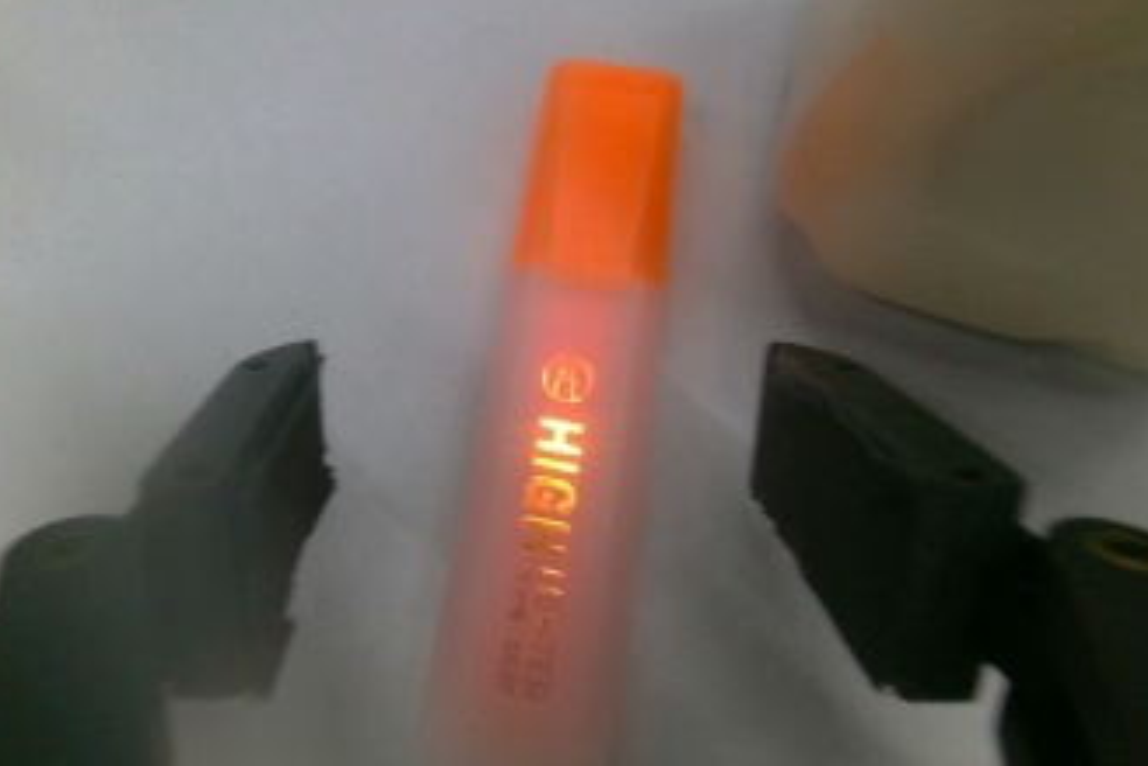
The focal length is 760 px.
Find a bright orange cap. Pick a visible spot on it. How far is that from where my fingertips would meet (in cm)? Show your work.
Where the fingertips would meet: pixel (531, 389), depth: about 11.2 cm
Bright orange cap: pixel (593, 232), depth: about 11.6 cm
Forward = object depth - fingertip depth = 11.6 - 11.2 = 0.4 cm
Right of the fingertips: about 1.0 cm
Down from the fingertips: about -2.4 cm
Distance = sqrt(forward^2 + right^2 + down^2) = sqrt(0.4^2 + 1.0^2 + (-2.4)^2) = 2.6 cm
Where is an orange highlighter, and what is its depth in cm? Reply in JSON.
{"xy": [530, 638], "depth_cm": 9.7}
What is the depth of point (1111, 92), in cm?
6.8
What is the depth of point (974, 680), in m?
0.070
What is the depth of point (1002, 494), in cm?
6.5
